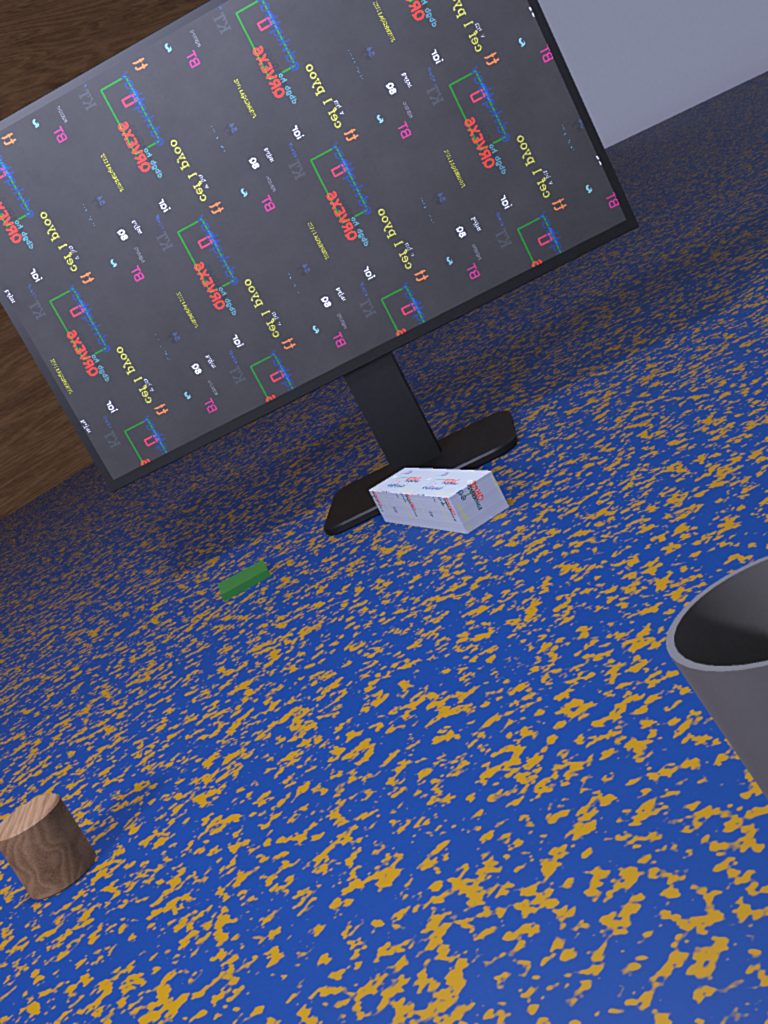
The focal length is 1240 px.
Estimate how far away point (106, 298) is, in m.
1.283
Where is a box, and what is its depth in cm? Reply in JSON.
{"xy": [440, 498], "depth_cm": 104.7}
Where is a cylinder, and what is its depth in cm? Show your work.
Position in the image: (45, 846)
Endpoints: (19, 807), (69, 885)
Apparent size = sqrt((69 - 19)^2 + (885 - 807)^2) = 93 px
Actual size: about 6.0 cm
Distance from the camera = focal length * actual size / apparent size = 1240 * 6.0 / 93 = 80.0 cm
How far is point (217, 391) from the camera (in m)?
1.304
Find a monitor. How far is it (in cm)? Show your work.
Position in the image: (291, 218)
Endpoints: (45, 377), (589, 115)
Apparent size = sqrt((589 - 45)^2 + (377 - 115)^2) = 604 px
Actual size: about 61.9 cm
Distance from the camera = focal length * actual size / apparent size = 1240 * 61.9 / 604 = 127.1 cm
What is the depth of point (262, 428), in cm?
232.6
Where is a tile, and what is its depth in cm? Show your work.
Position in the image: (244, 580)
Endpoints: (221, 593), (266, 567)
Apparent size = sqrt((266 - 221)^2 + (593 - 567)^2) = 52 px
Actual size: about 5.2 cm
Distance from the camera = focal length * actual size / apparent size = 1240 * 5.2 / 52 = 124.0 cm
